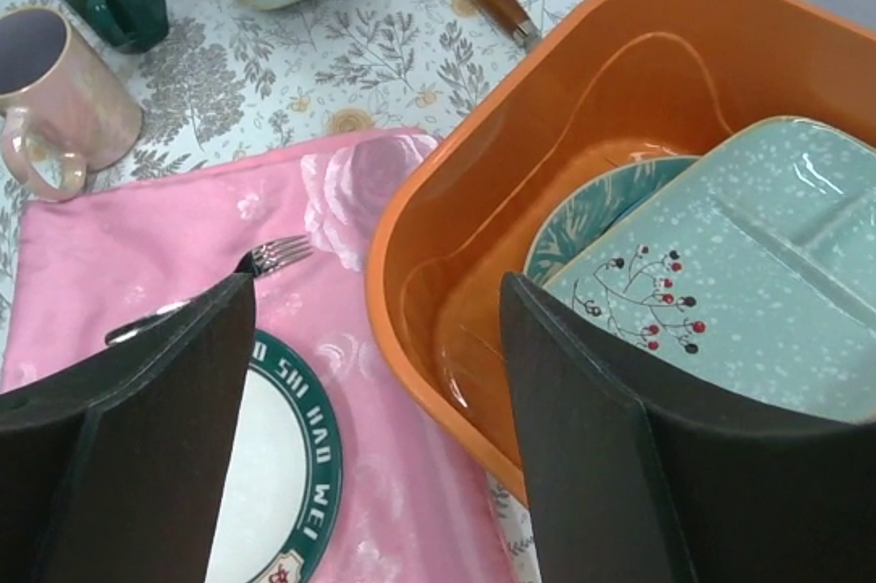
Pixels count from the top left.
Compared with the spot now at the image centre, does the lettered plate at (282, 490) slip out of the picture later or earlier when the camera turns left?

Later.

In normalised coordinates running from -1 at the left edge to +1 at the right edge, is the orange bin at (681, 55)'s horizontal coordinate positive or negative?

Positive.

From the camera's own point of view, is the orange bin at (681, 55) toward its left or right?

Right.

